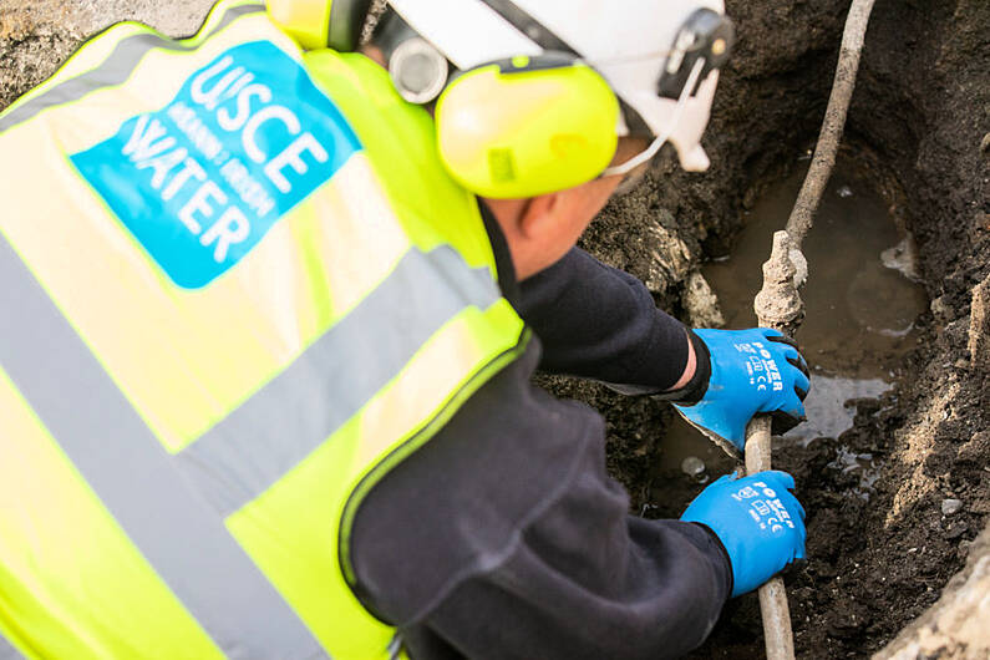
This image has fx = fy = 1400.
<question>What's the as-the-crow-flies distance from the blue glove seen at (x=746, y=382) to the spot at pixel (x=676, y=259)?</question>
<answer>0.32 metres</answer>
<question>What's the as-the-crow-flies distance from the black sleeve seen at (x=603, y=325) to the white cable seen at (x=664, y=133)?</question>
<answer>0.37 metres</answer>
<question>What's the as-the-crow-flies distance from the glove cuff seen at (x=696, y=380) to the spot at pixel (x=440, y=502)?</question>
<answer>0.62 metres</answer>
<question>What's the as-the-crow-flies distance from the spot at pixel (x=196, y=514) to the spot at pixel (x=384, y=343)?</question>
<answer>0.19 metres</answer>
